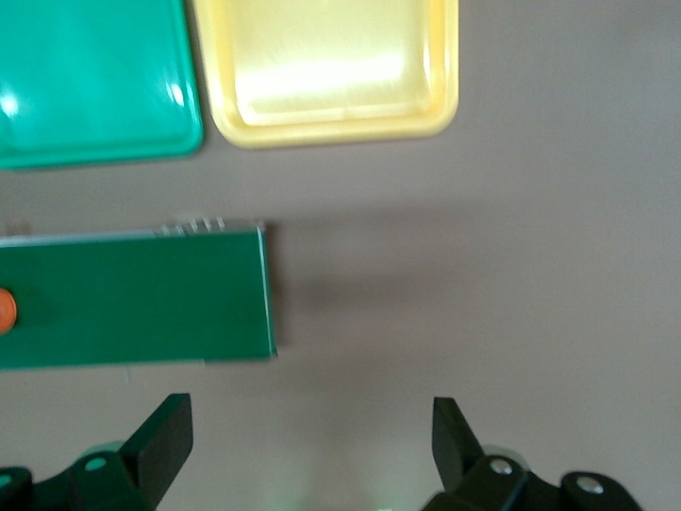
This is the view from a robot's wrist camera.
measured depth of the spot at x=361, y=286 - 52.0 cm
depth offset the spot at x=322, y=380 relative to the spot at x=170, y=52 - 11.2 cm
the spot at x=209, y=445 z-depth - 58.0 cm
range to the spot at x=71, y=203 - 48.7 cm
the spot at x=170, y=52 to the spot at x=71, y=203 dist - 21.4 cm
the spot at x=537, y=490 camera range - 10.2 cm
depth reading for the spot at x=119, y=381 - 55.1 cm
